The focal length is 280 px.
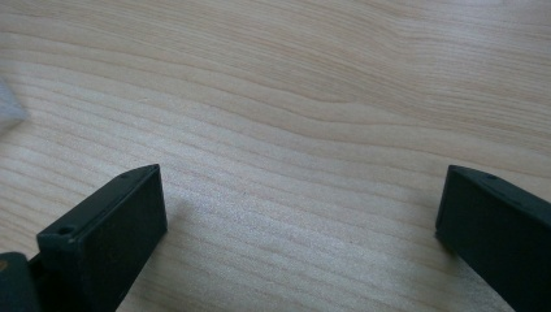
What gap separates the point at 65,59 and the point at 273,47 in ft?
0.323

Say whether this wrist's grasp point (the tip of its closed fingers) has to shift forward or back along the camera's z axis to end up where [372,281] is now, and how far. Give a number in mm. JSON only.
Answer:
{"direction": "back", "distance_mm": 21}

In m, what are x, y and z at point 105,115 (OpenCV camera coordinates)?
(-0.072, -0.017, 0.119)

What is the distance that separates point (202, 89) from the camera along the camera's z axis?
12.4 cm

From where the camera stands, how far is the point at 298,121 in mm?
117

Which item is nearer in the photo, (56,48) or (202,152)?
(202,152)

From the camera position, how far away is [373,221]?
0.100 meters

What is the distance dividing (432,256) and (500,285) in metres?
0.030

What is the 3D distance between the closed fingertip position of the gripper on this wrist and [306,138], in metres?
0.014

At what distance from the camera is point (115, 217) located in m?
0.061

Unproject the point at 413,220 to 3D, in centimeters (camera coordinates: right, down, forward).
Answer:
(4.9, 2.3, 10.0)

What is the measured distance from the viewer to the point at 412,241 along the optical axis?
3.81 inches

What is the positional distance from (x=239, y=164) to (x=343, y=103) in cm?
5.1

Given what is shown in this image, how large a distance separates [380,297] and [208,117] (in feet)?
0.299

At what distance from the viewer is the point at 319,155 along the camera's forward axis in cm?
11.0

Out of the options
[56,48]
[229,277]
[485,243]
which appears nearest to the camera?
[485,243]

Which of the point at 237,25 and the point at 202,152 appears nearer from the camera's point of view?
the point at 202,152

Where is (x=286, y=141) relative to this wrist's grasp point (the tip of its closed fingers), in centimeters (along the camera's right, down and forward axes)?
(-0.4, -1.2, 0.1)

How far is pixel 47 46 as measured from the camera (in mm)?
136

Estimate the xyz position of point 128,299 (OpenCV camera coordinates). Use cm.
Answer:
(-4.2, 4.1, 8.0)

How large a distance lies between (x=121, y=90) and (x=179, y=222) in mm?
67

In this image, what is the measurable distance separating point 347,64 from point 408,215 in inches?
2.80

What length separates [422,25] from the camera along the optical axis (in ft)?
0.461

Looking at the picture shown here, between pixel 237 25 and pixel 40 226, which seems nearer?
pixel 40 226

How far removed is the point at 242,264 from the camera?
0.308 ft

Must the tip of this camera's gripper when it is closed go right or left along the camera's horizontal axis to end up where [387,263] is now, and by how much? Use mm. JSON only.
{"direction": "right", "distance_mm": 29}

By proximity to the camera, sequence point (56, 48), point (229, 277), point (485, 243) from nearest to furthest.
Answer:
point (485, 243) < point (229, 277) < point (56, 48)
